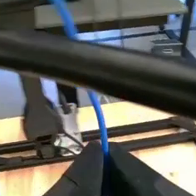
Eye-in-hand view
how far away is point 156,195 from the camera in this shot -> 2.5 inches.
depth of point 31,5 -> 16.3 inches.
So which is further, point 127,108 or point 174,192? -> Point 127,108.
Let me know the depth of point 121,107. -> 31.0 inches.
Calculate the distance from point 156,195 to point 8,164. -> 24.7 inches.
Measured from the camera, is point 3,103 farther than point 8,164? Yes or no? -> Yes.
